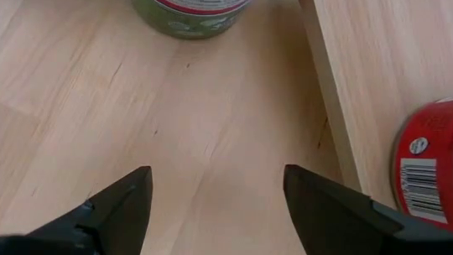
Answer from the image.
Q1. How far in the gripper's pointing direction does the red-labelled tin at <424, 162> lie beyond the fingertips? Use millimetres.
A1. 16 mm

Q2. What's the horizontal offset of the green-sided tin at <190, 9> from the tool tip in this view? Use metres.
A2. left by 0.010 m

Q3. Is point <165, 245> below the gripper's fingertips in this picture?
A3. yes

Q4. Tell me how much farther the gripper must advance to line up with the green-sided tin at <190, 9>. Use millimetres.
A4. 52 mm

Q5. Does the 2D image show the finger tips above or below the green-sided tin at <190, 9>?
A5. below

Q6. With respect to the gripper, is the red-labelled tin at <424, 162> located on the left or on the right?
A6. right

